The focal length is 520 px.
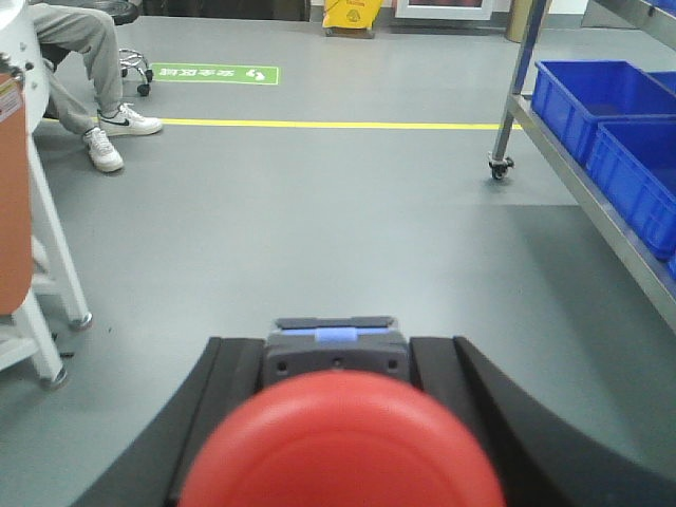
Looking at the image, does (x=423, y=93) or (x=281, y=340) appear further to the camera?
(x=423, y=93)

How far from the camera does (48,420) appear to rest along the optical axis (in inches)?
50.30

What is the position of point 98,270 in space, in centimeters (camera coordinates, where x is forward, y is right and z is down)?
(170.1, -77.1, 11.2)

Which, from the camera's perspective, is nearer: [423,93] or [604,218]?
[604,218]

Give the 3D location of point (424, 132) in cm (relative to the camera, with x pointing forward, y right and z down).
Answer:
(257.9, 43.1, -51.4)

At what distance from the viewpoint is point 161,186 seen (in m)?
2.093

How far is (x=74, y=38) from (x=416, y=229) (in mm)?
1575

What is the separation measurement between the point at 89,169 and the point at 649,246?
6.605 feet

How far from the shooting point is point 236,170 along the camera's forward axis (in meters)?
2.215

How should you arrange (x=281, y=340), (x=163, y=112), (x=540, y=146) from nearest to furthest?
(x=281, y=340) → (x=540, y=146) → (x=163, y=112)

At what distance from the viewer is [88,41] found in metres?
2.144

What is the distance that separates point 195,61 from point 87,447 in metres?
2.489

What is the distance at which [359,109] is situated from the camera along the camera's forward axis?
274.8 centimetres

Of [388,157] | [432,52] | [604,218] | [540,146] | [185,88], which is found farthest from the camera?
[432,52]

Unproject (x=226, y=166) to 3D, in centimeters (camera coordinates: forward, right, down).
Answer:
(223.4, -47.2, -30.1)

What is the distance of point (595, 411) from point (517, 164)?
1287 millimetres

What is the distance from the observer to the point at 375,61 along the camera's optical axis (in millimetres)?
3320

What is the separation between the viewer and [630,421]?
52.73 inches

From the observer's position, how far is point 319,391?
3.17 inches

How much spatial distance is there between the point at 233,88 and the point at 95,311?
5.516 feet

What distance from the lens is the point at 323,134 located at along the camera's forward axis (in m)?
2.507

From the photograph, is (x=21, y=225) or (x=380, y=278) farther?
(x=380, y=278)
